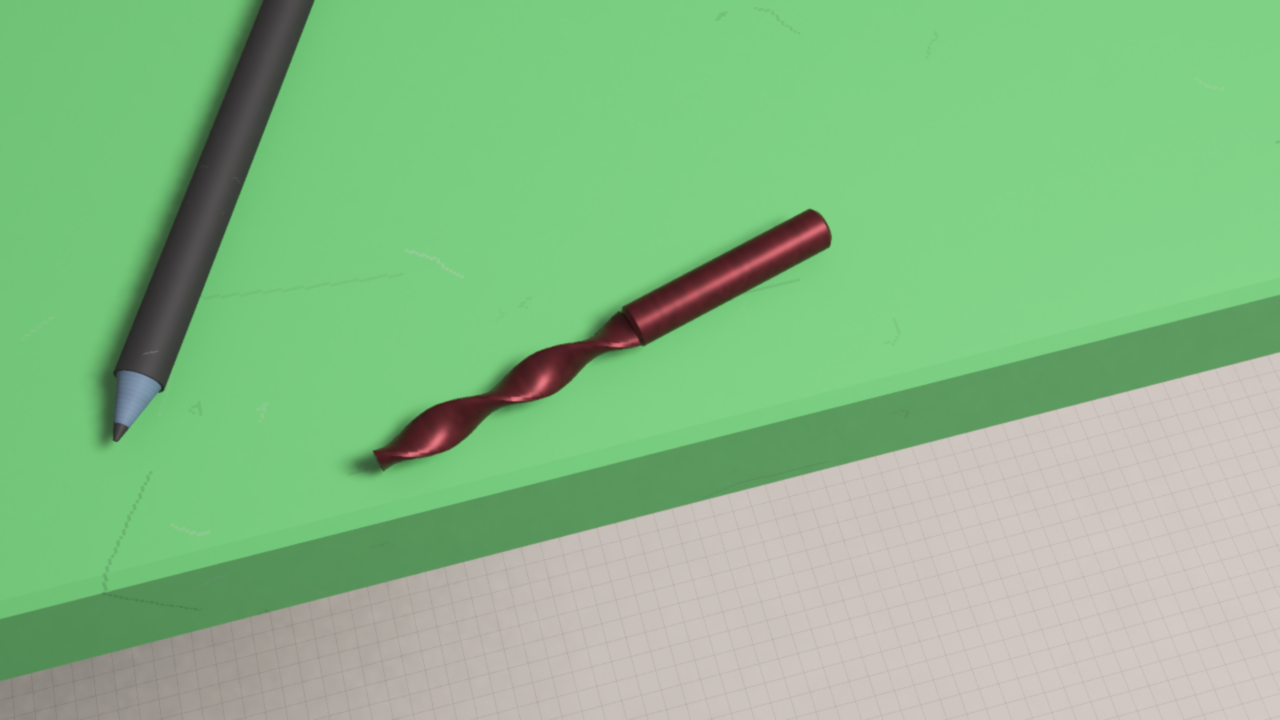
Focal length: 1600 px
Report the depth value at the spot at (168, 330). 24.2 cm.
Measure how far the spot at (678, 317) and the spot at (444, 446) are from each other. 4.0 cm.
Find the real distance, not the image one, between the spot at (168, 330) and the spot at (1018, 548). 88.6 cm.
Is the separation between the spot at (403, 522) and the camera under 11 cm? No.
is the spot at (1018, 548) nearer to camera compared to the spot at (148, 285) No.
